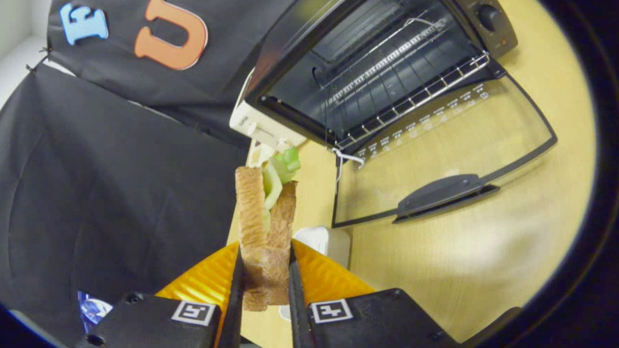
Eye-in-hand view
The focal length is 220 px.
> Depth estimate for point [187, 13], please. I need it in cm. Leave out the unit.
41
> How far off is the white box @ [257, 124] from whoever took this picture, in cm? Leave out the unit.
40
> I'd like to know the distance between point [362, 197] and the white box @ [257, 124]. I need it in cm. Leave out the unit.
24
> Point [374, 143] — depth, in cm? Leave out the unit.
33
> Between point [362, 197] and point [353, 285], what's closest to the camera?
point [353, 285]
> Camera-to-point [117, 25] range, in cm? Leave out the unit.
37
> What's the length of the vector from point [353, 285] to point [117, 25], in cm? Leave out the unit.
99
